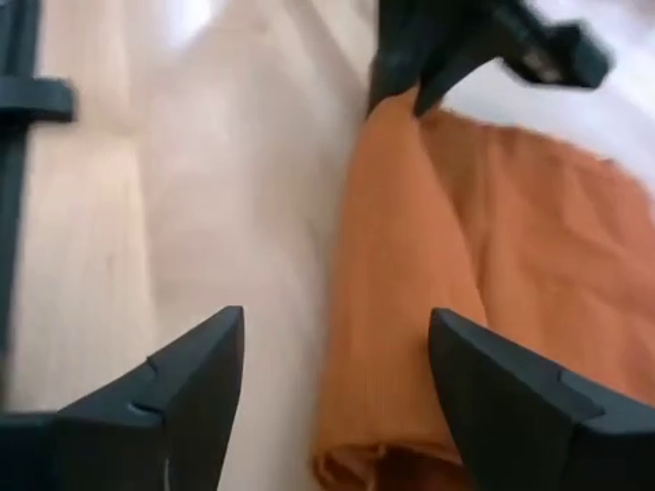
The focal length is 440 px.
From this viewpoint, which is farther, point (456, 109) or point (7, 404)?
point (456, 109)

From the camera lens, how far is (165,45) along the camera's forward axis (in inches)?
10.04

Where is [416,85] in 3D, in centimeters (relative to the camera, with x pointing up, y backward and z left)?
(8.0, -22.7, -4.4)

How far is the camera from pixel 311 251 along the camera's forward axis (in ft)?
0.612

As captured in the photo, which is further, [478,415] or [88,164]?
[88,164]

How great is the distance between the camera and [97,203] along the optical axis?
6.87 inches

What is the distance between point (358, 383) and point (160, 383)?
70mm

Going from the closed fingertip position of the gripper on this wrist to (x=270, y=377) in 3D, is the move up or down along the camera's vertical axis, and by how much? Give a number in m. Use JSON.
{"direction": "down", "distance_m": 0.025}

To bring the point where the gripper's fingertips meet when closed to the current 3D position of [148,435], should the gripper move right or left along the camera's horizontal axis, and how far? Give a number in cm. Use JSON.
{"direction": "left", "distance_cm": 2.4}

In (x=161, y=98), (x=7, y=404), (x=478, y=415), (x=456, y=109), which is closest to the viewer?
(x=478, y=415)

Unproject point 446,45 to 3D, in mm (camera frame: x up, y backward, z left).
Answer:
(99, -224, -59)

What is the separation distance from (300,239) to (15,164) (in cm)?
12.3

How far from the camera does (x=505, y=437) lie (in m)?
0.077

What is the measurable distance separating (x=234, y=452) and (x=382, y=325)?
5.9 centimetres

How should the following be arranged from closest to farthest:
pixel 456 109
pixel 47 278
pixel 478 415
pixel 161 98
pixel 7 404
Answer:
pixel 478 415
pixel 7 404
pixel 47 278
pixel 161 98
pixel 456 109

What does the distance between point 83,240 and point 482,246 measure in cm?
16.8

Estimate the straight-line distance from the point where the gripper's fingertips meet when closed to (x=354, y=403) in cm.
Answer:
2.7

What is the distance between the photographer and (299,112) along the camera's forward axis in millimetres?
245

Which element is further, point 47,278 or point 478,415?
point 47,278

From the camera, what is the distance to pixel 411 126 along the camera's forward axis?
208 millimetres

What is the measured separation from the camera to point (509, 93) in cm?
31.4

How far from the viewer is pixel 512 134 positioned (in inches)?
10.74

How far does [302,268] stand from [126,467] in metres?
0.136

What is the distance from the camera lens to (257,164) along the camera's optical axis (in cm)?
21.2

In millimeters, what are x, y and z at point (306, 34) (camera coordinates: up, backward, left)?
(142, -301, 15)

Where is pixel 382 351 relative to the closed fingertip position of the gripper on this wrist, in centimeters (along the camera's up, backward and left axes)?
(-1.1, -1.7, -1.2)

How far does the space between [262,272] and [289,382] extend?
4.5cm
